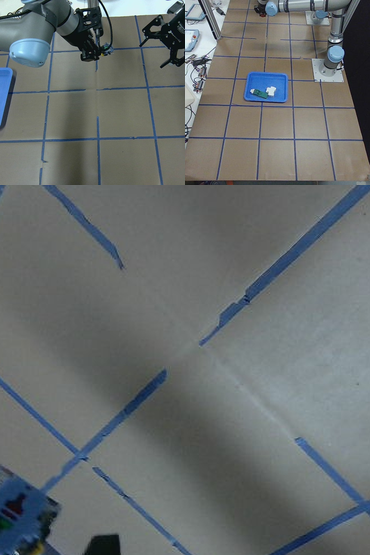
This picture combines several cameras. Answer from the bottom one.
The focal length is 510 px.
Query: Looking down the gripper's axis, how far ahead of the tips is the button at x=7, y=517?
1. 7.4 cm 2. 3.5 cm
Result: 1
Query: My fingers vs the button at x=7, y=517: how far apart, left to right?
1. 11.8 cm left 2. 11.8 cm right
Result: 1
